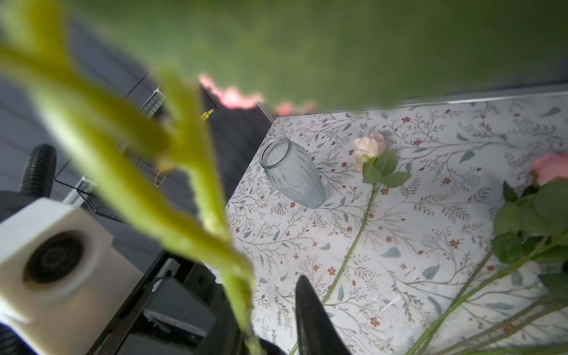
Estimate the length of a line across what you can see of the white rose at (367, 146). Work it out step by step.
True size ~ 8.1 cm
Opposite edges: (355, 157), (382, 135)
Apparent size = sqrt((382 - 355)**2 + (157 - 135)**2) = 35 px
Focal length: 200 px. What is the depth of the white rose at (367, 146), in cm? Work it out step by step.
Distance from the camera = focal length * true size / apparent size = 200 * 8.1 / 35 = 46.3 cm
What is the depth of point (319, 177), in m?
0.47
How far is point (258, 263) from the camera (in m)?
0.54
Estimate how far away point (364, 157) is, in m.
0.48
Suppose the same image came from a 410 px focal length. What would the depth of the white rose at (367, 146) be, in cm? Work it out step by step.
Distance from the camera = focal length * true size / apparent size = 410 * 8.1 / 35 = 94.9 cm
